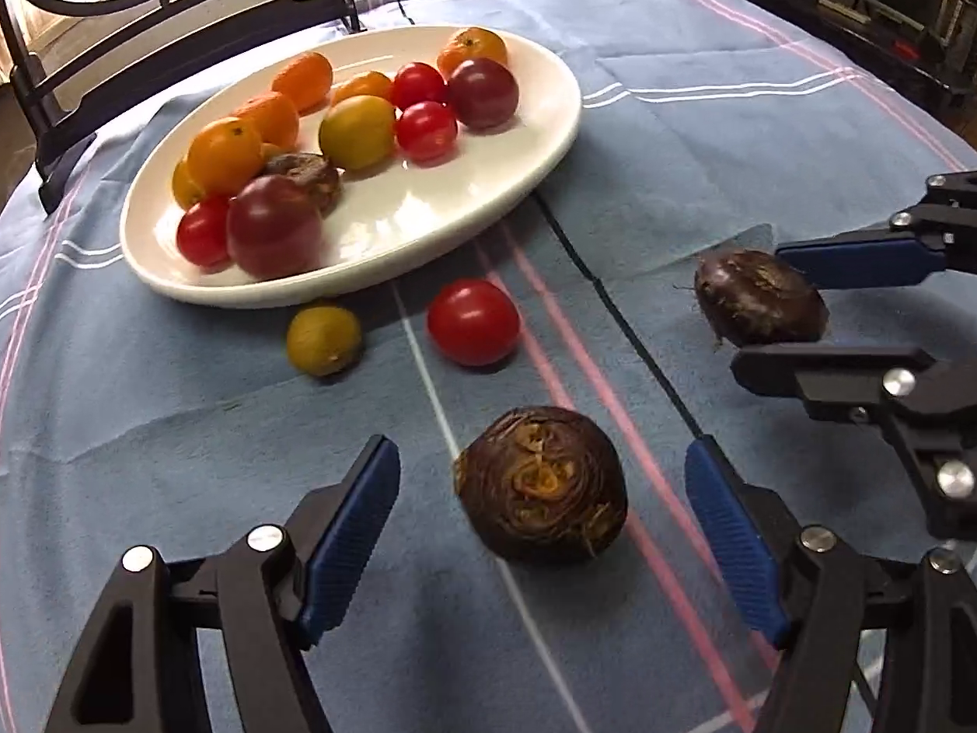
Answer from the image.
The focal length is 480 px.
Would a line sliding down from the top of the photo reach the red tomato near 472,317 before the orange near 226,152?
[A] no [B] yes
A
Reading this image like a line of Arabic text, which would you reach first, the red tomato near 472,317 or the orange near 226,152?
[A] the red tomato [B] the orange
A
After a horizontal flip of the picture, would the orange near 226,152 sit further to the left or right than the red tomato near 472,317?
[A] right [B] left
A
